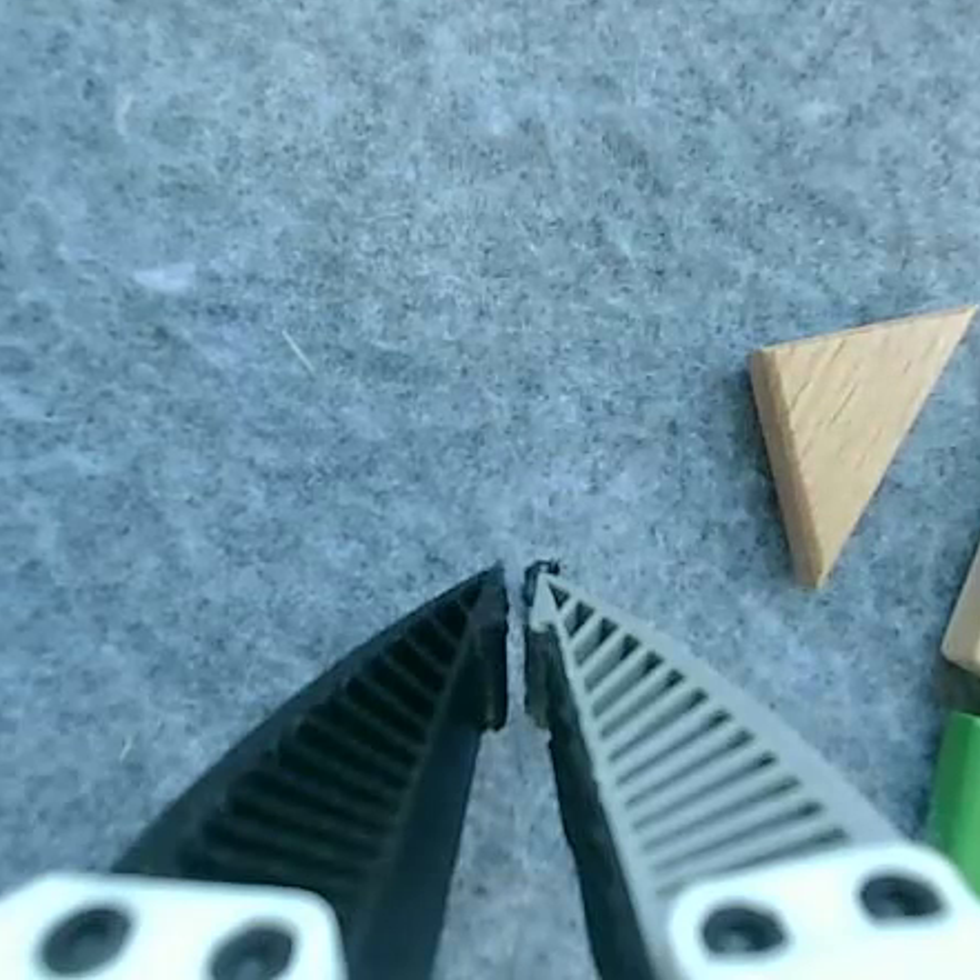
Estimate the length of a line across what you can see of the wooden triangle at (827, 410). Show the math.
Physical span ≈ 2.3 cm
Edges: (749, 366), (896, 449)
Span in pixels = √((896 − 749)² + (449 − 366)²) = 169 px
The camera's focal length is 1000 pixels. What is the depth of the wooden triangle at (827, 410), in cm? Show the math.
Depth = focal length × physical span ÷ span in pixels = 1000 × 2.3 ÷ 169 = 13.6 cm
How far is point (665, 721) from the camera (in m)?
0.098
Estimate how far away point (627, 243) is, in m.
0.145
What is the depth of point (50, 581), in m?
0.126
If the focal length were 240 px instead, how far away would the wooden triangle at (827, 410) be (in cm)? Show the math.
Depth = focal length × physical span ÷ span in pixels = 240 × 2.3 ÷ 169 = 3.3 cm
